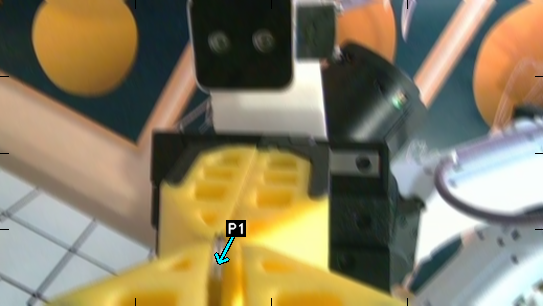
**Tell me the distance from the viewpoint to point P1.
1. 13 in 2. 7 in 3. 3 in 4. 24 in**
3.

